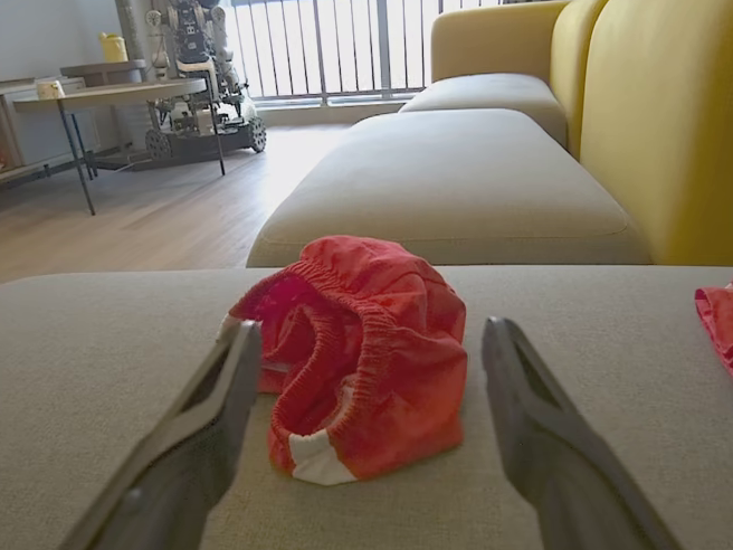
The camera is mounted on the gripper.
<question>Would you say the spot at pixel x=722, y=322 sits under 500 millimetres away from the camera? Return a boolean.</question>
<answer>true</answer>
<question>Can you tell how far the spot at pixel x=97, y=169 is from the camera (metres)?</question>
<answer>about 3.045 metres</answer>
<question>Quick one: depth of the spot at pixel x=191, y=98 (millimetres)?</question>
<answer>about 3054 millimetres</answer>
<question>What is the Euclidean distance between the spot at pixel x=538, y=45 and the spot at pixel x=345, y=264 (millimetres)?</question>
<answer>about 2706 millimetres</answer>
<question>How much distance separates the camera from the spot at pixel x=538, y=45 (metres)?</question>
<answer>about 2.652 metres</answer>
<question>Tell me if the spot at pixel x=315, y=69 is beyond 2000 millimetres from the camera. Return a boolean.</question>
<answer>true</answer>
